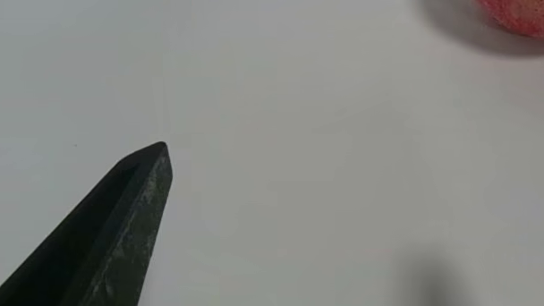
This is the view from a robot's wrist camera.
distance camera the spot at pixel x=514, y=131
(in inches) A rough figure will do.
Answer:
9
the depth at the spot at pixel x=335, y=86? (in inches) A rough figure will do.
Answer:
10
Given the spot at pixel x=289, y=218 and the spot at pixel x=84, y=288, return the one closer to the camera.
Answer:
spot at pixel x=84, y=288
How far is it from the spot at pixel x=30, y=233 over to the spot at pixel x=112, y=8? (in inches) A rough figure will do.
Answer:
6
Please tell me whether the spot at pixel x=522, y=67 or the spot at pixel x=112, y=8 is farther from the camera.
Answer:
spot at pixel x=112, y=8
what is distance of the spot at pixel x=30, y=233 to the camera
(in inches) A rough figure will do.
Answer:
9
